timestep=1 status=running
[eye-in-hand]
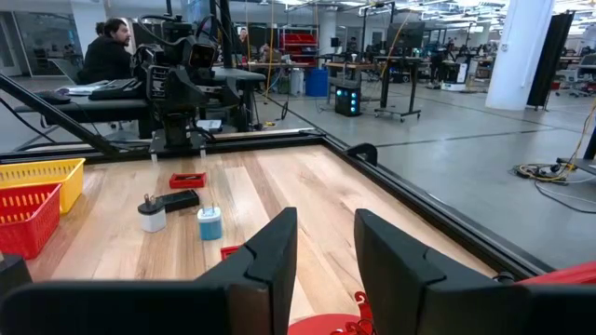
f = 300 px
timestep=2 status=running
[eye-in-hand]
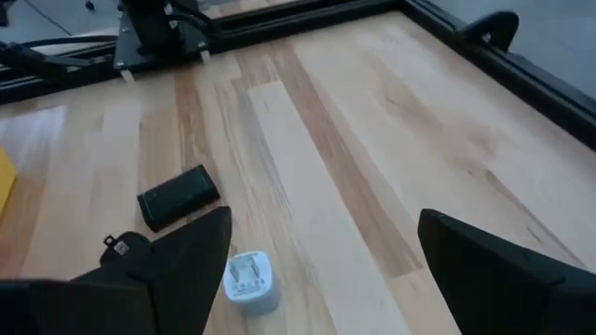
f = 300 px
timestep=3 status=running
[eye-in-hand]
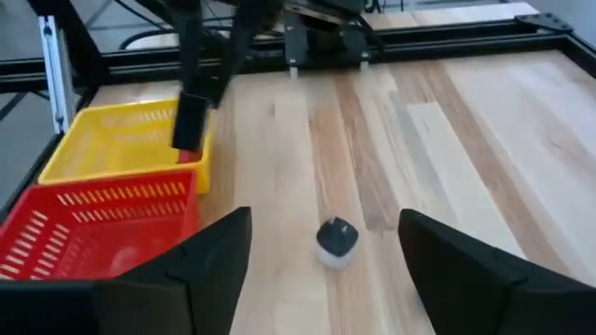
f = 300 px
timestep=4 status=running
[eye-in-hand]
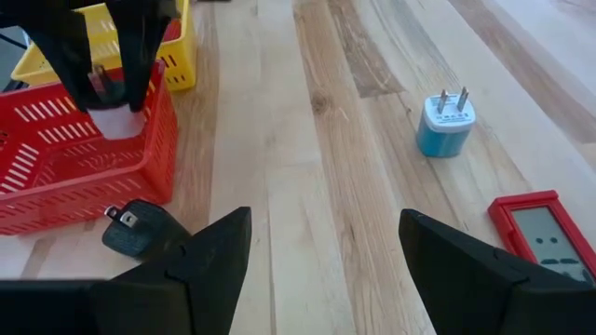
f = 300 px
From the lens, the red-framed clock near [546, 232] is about 17 cm away.
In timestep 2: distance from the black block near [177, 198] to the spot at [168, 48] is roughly 26 cm
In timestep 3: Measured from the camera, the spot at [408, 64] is 47 cm away.
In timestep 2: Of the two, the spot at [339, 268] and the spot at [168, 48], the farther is the spot at [168, 48].
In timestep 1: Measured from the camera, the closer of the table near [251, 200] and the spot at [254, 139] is the table near [251, 200].
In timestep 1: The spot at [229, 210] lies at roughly 48 cm from the camera.
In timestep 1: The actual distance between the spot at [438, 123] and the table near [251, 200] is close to 453 cm.
